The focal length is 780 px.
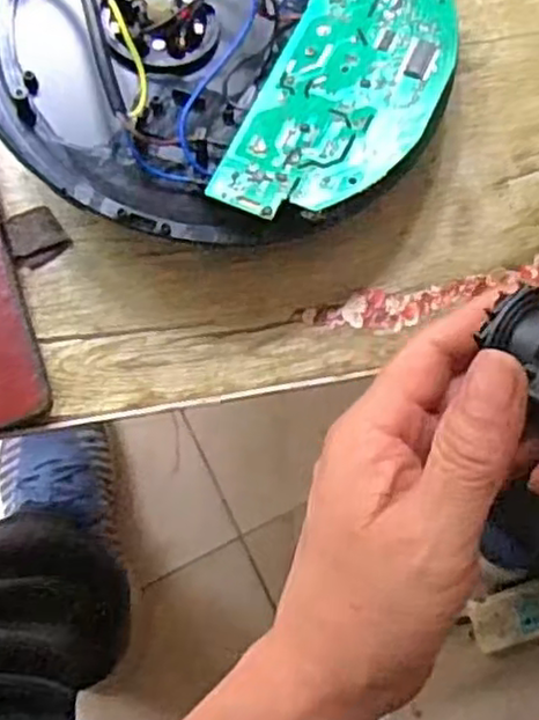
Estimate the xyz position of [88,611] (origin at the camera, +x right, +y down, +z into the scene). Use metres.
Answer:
(-0.116, 0.161, 0.523)

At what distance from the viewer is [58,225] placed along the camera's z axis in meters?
0.373

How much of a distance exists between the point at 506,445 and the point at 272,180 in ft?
0.516

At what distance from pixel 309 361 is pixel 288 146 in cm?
9.9

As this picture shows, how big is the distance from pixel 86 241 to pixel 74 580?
24.5cm

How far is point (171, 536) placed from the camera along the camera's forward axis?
2.705 feet

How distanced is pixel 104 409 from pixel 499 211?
211 millimetres

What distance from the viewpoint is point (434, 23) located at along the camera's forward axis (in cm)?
34.0

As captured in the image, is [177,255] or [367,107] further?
[177,255]

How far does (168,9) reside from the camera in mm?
346

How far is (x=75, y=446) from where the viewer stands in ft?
2.513

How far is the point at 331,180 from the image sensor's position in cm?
32.5

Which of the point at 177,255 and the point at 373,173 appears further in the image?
the point at 177,255

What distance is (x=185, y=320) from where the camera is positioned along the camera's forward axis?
37.2cm

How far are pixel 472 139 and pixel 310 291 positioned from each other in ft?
0.369

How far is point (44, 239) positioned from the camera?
14.58 inches

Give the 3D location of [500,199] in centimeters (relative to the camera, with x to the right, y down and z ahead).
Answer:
(11.4, -7.9, 37.5)

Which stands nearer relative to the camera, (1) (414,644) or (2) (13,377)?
(1) (414,644)

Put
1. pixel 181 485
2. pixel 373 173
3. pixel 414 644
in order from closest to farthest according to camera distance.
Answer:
1. pixel 414 644
2. pixel 373 173
3. pixel 181 485

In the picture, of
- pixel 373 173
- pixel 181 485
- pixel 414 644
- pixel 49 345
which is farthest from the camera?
pixel 181 485

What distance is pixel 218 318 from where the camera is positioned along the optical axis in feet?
1.219

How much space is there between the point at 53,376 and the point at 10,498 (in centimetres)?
44.8

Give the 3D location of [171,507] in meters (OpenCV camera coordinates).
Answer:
(-0.101, 0.152, 0.828)
